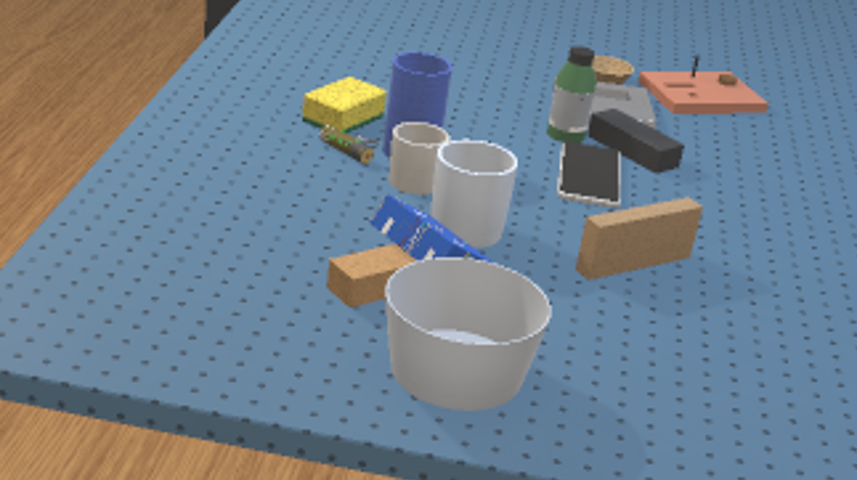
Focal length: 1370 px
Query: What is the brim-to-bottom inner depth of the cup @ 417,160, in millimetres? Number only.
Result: 55
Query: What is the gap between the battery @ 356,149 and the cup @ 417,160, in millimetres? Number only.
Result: 33
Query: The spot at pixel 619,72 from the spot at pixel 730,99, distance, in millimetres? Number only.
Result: 155
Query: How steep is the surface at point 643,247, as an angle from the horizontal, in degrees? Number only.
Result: 90
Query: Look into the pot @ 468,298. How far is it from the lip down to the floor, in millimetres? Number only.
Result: 69
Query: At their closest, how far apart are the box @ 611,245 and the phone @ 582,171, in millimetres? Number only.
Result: 98
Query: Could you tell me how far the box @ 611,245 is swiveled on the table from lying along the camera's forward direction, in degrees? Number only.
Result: 54
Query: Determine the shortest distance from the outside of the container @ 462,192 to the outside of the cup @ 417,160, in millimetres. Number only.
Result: 41
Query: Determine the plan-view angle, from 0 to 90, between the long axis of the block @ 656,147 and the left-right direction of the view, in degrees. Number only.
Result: 50
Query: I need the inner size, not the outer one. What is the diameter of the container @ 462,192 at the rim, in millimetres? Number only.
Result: 75
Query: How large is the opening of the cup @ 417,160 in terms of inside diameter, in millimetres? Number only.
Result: 55
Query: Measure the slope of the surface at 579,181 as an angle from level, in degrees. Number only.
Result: 1
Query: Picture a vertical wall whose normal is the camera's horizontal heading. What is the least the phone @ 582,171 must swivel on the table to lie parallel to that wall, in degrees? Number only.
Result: 83
